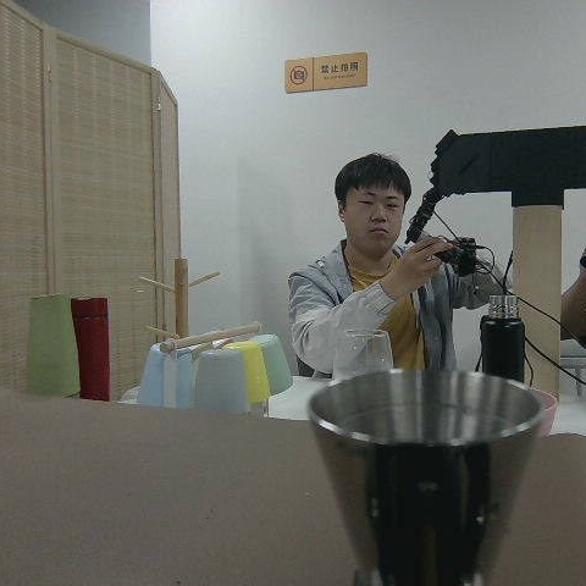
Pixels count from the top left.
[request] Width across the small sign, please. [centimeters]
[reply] About 14 cm
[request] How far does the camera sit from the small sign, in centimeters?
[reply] About 259 cm
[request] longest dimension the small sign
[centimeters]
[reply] About 39 cm
